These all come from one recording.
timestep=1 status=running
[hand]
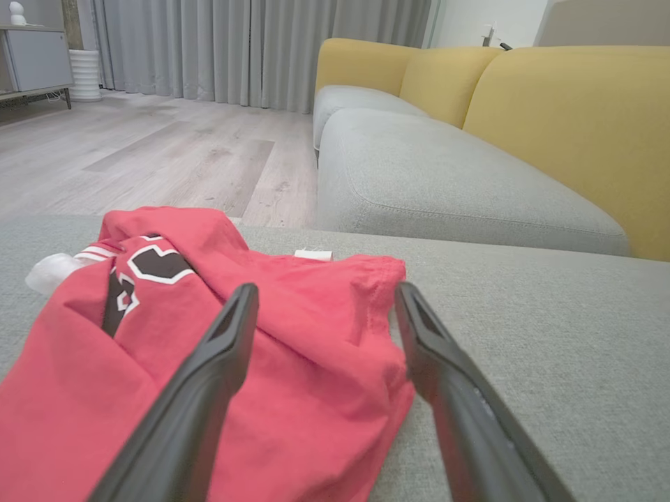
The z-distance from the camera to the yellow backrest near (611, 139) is 2.5 ft.
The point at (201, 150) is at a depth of 6.1 ft.
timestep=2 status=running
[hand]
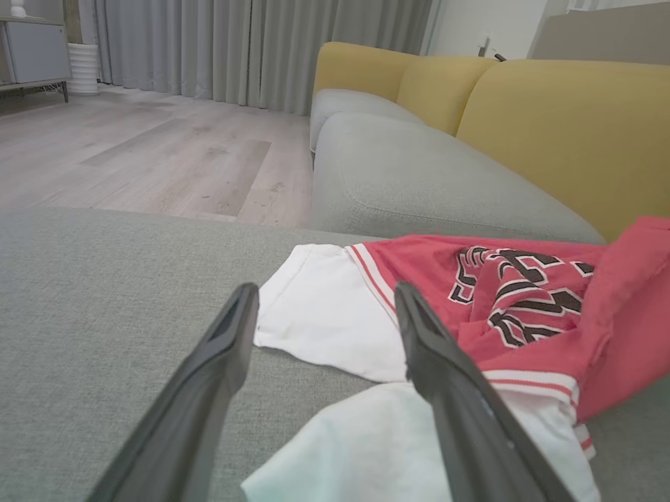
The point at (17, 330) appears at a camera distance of 0.6 ft.
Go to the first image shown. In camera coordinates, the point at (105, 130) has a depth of 6.4 ft.
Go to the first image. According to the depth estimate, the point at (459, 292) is 0.9 ft from the camera.
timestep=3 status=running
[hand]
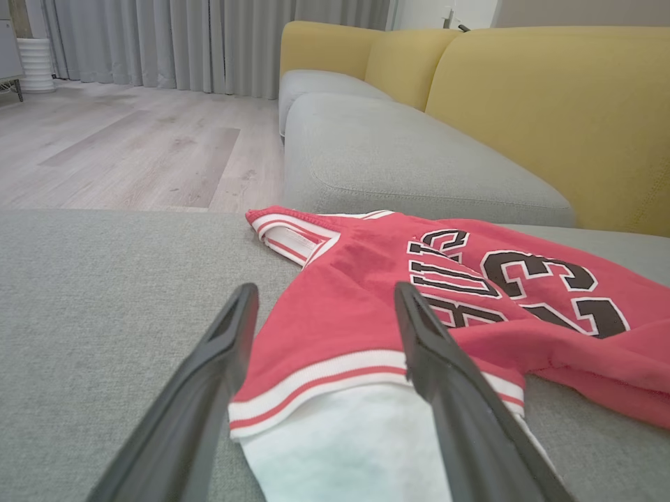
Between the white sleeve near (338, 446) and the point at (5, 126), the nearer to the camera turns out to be the white sleeve near (338, 446).
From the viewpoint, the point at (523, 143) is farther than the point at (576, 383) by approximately 2.4 ft.
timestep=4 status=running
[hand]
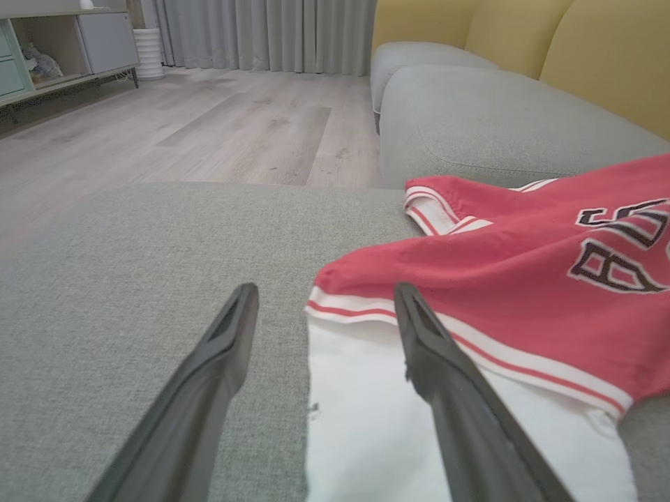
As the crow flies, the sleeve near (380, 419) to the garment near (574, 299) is 0.5 ft.
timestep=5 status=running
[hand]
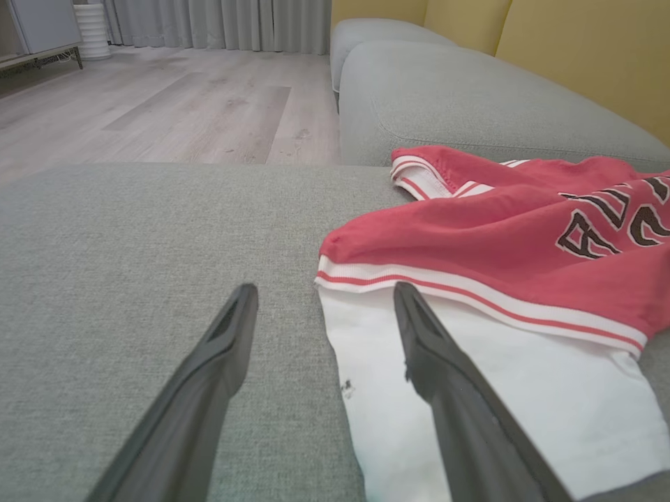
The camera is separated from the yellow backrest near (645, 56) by 2.4 ft.
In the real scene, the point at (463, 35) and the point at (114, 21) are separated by 10.1 ft, point to point.
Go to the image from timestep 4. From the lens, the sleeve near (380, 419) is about 0.5 ft away.
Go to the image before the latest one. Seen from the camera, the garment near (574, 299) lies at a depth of 0.7 ft.
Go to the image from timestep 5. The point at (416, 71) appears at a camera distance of 2.7 ft.
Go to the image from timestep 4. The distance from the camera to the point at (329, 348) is 0.6 ft.
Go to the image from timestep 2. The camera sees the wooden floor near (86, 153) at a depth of 5.0 ft.
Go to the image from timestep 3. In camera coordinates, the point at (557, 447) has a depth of 0.6 ft.
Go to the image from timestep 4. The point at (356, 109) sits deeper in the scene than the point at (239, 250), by 6.4 ft.
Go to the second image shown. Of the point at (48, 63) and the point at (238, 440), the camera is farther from the point at (48, 63).
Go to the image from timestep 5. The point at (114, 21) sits 9.8 ft from the camera.
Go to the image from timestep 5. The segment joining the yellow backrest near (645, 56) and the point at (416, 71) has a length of 1.6 ft.
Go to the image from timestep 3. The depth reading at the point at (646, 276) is 1.1 ft.
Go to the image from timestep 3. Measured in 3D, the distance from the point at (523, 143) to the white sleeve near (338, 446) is 3.3 ft.
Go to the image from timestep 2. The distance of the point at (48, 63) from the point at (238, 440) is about 9.5 ft.
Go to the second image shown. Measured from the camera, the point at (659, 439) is 0.6 ft away.
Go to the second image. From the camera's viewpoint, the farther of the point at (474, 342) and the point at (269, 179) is the point at (269, 179).
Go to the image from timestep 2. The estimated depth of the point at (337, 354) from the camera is 0.7 ft.
